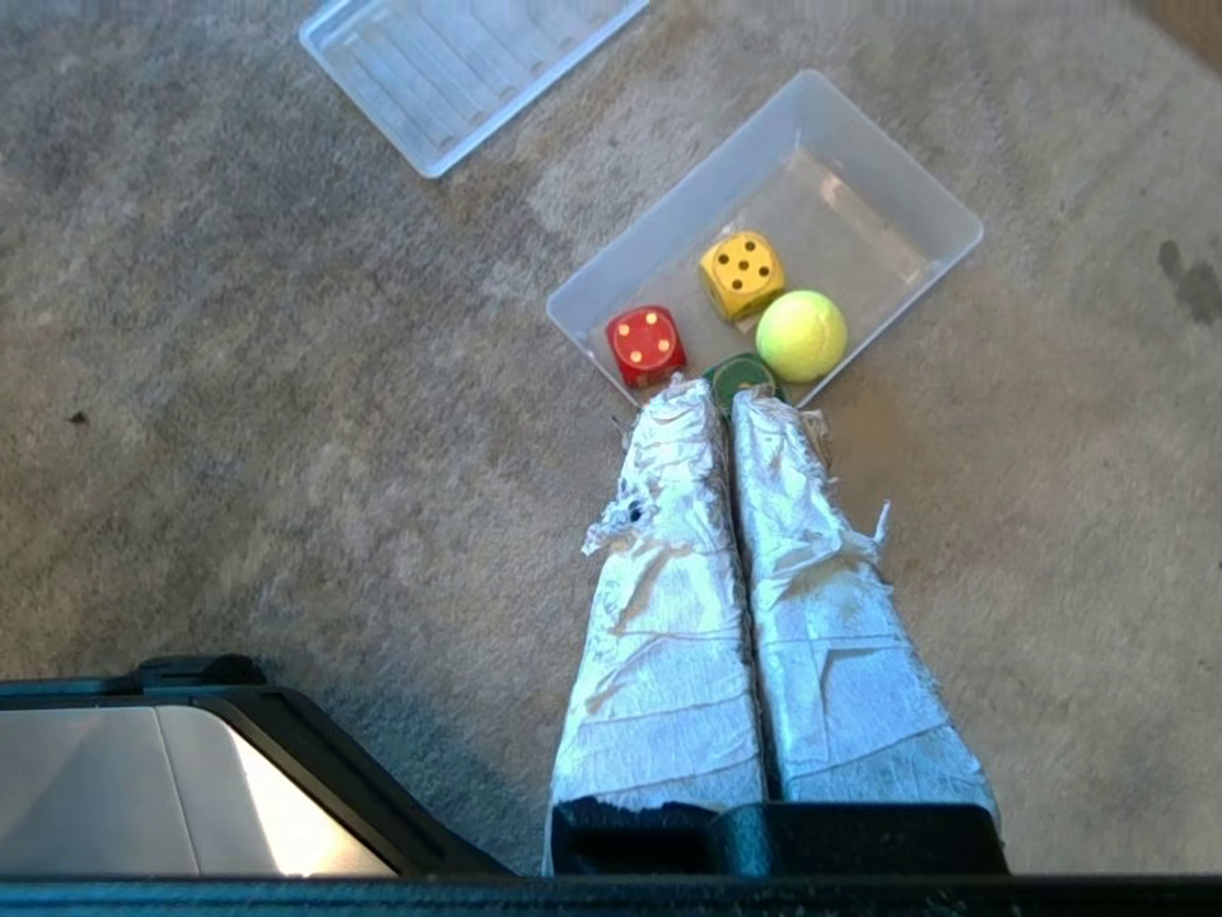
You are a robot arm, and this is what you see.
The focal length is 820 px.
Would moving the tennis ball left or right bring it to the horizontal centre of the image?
left
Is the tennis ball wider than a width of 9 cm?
Nope.
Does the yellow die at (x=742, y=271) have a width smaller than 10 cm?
Yep.
